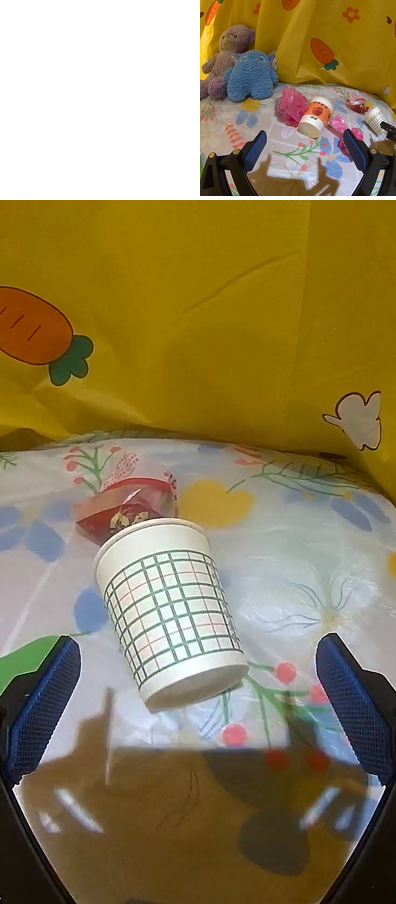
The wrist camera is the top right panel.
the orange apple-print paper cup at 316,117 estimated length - 10.0 cm.
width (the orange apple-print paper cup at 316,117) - 5.5 cm.
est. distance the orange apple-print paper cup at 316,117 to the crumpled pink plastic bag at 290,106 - 5.8 cm.
